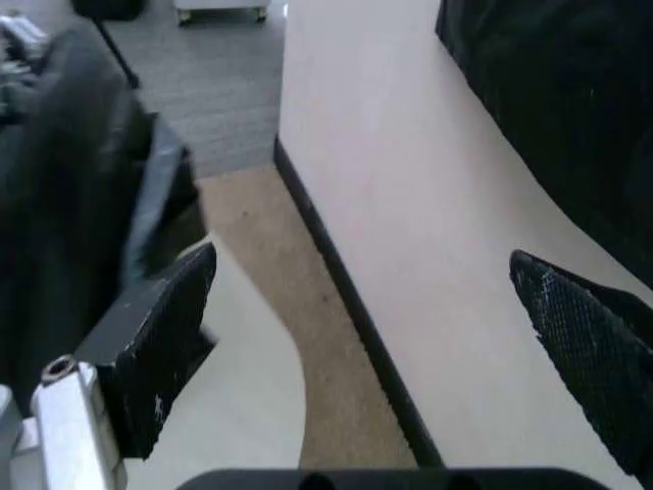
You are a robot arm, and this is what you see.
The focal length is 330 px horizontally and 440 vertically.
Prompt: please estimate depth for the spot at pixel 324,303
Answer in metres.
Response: 0.649

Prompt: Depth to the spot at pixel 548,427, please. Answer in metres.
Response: 0.312

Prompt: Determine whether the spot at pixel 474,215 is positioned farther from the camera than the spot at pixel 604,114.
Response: yes

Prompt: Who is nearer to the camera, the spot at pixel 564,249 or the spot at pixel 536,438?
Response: spot at pixel 564,249

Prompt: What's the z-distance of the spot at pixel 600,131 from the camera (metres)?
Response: 0.182

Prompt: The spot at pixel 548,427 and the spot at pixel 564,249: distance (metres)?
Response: 0.134

